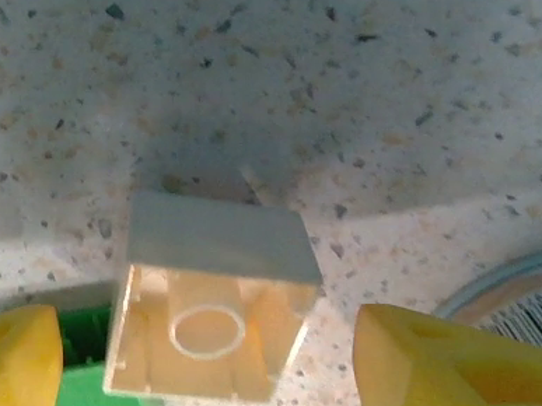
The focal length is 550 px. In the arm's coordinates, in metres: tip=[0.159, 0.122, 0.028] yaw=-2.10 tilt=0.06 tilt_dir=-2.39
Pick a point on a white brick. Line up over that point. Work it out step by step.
White brick: at (212, 304)
Going straight down, the gripper lands at: (207, 326)
Gap right in the image ≈ 0.000 m
Gap up in the image ≈ 0.007 m
Image right, in the arm's axes = (cos(yaw), sin(yaw)) = (cos(-2.10), sin(-2.10)) = (-0.505, -0.863)
Image up, in the arm's axes = (-sin(yaw), cos(yaw)) = (0.863, -0.505)
Move = gap right × image right + gap up × image up = 0.000 × (-0.505, -0.863) + 0.007 × (0.863, -0.505) = (0.006, -0.004) m
Goal = tip + move = (0.159, 0.122) + (0.006, -0.004) = (0.165, 0.118) m
Length of the move = √(0.006² + (-0.004)²) = 0.007 m
Lined up before moving (within 0.02 m)? 0.007 < 0.02, so yes
